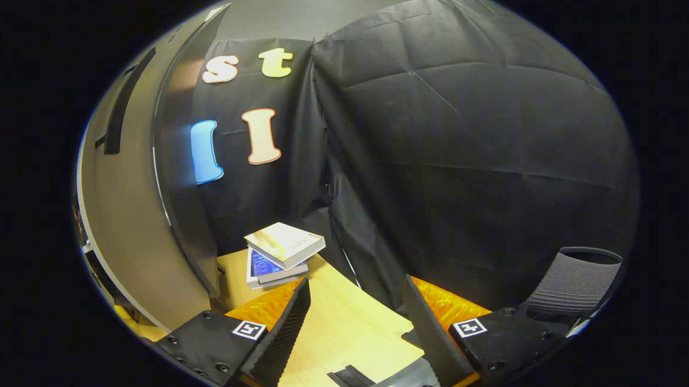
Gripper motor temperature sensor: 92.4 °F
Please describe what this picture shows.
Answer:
A wide-angle view shows an open gripper above a light wooden surface with a small stack of books, in front of black fabric on which colourful letter shapes are displayed.
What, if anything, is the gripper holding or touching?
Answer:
The gripper is not holding anything between its open fingers.
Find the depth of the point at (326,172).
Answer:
98.6 centimetres
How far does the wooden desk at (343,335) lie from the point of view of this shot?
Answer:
31.5 centimetres
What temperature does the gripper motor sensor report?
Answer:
92.4 °F
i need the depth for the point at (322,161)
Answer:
95.4 centimetres
